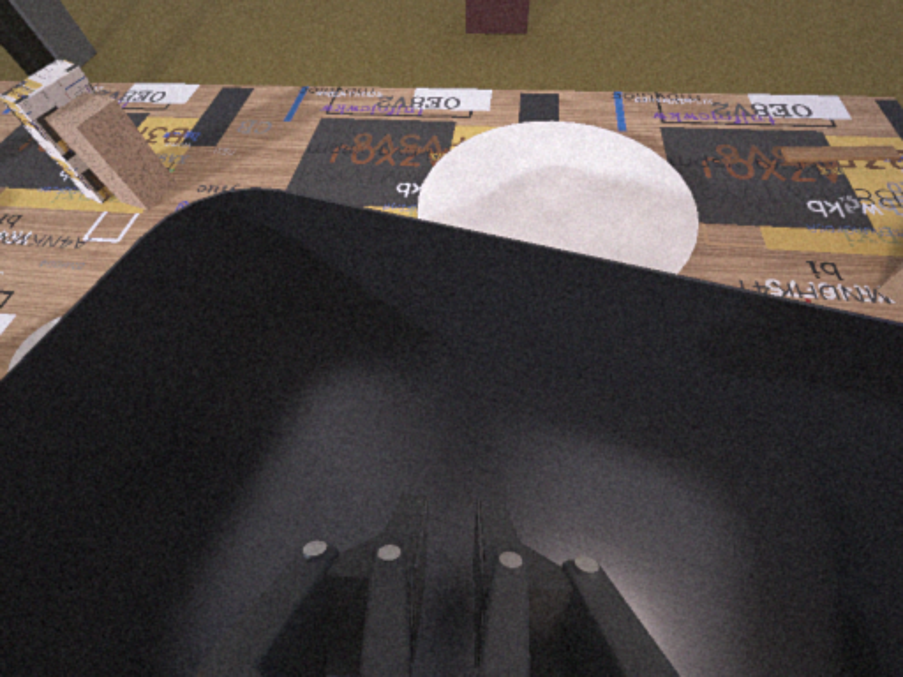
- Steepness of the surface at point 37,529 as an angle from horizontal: 90 degrees
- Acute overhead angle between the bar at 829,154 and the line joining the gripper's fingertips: 1 degree
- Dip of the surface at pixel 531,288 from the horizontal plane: 90 degrees
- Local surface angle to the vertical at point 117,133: 0 degrees
